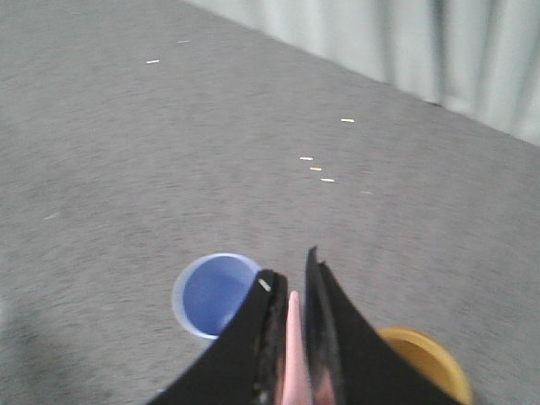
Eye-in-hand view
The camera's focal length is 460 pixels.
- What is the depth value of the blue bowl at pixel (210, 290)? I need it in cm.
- 43.6 cm
